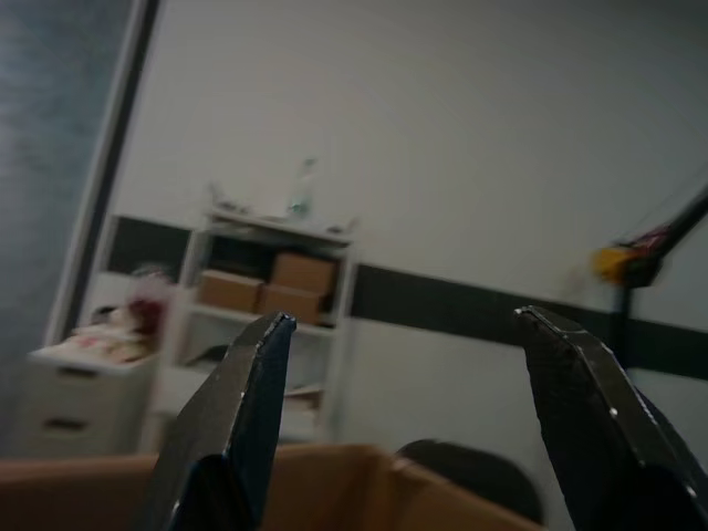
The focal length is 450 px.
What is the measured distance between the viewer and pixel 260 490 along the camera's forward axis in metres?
0.08

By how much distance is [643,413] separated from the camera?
0.07 metres

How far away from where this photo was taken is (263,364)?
0.274ft

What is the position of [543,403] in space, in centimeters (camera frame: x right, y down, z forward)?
(3.8, 2.9, 9.3)

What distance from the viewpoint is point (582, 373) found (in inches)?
3.09

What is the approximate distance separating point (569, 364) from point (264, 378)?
0.185 feet

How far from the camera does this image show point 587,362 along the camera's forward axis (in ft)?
0.26

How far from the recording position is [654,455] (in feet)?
0.21

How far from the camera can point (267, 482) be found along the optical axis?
8.1 centimetres

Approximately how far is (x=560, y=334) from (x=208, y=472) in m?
0.07

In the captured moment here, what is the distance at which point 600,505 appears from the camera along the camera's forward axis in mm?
72

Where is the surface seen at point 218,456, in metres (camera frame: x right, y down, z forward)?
(-0.020, 0.027, 0.063)

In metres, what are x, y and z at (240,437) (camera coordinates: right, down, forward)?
(-0.018, 0.026, 0.068)

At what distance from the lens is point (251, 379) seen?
78mm

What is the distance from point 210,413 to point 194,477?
11mm
